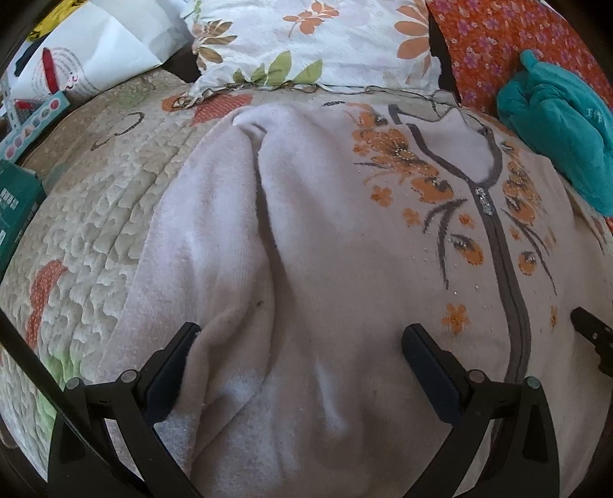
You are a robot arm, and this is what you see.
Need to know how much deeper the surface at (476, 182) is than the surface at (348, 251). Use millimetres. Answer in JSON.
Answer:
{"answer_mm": 38}
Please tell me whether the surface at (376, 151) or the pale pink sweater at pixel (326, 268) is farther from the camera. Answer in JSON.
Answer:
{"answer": "surface at (376, 151)"}
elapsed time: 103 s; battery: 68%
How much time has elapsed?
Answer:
103 seconds
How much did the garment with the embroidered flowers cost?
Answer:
I can't tell its price from the picture.
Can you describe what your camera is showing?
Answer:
A pale garment with orange floral embroidery and a dark trim is spread out on a quilted surface, with patterned pillows and a bundled teal cloth behind it and black gripper parts in the foreground.
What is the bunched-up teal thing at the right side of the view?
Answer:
It's a bundled piece of teal cloth.
